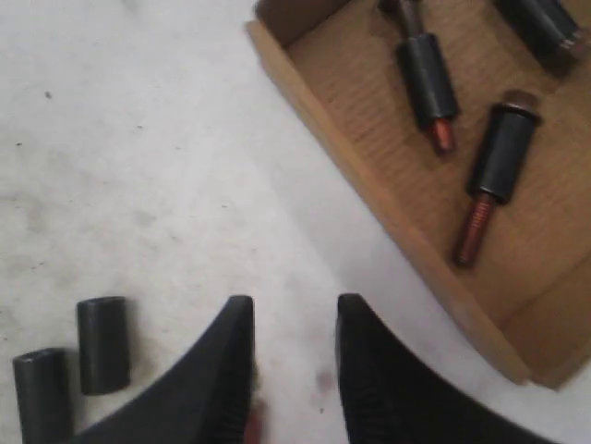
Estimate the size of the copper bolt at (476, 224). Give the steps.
True size ~ 3.1 cm
Opposite edges: (461, 266), (488, 194)
Size in the image = sqrt((488 - 461)**2 + (266 - 194)**2) = 77 px
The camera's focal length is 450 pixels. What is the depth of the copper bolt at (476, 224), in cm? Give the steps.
Distance = focal length * true size / size in the image = 450 * 3.1 / 77 = 18.1 cm
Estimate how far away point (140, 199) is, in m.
0.191
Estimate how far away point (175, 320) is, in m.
0.186
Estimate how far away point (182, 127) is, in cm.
19.6
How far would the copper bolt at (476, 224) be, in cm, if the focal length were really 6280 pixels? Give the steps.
Distance = focal length * true size / size in the image = 6280 * 3.1 / 77 = 252.8 cm
